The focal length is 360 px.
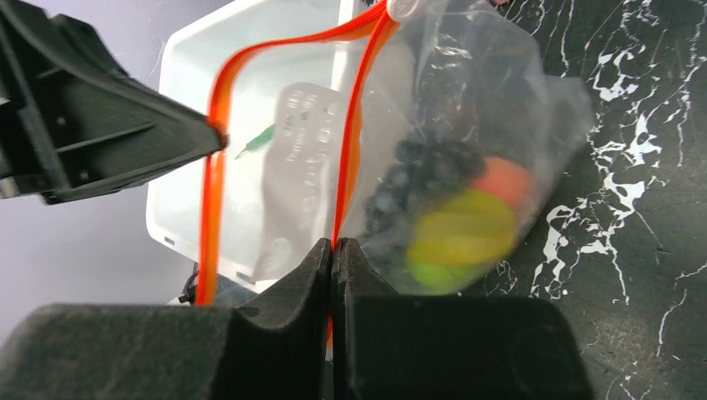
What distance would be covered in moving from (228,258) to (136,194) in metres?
0.36

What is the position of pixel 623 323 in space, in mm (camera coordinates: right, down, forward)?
(210, 94, 279)

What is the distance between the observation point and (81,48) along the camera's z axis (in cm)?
19.4

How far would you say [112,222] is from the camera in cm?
63.6

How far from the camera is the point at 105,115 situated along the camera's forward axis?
0.19 metres

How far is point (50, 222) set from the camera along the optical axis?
1.877 feet

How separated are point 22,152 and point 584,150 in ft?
1.25

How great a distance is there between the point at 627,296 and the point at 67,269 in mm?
777

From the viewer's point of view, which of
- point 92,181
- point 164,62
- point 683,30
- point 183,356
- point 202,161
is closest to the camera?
point 183,356

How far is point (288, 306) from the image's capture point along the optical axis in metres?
0.08

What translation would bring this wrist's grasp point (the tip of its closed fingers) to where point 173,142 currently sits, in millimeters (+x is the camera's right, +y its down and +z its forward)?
(-87, -50, 41)

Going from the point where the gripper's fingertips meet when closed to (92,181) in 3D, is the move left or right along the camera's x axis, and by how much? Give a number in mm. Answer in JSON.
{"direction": "left", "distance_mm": 132}

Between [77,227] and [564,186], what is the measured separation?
28.00 inches

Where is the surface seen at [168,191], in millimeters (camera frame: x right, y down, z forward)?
(-300, -20, 583)

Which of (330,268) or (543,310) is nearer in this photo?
(543,310)

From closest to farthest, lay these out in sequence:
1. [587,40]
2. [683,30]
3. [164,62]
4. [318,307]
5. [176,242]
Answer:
[318,307]
[683,30]
[587,40]
[176,242]
[164,62]

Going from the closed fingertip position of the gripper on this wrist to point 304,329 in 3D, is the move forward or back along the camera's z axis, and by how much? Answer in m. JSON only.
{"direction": "back", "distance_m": 0.076}

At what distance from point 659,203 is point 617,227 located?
0.105ft

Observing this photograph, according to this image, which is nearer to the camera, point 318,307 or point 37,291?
point 318,307

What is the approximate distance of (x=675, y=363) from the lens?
0.846 ft

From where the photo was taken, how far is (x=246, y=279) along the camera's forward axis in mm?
375

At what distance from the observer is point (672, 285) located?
261 mm

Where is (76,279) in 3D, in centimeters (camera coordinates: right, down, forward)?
(-48.4, 13.2, 62.3)

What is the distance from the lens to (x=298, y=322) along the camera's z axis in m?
0.07

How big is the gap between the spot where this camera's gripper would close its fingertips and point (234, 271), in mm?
276

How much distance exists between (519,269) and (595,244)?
0.215ft

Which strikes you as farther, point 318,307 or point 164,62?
point 164,62
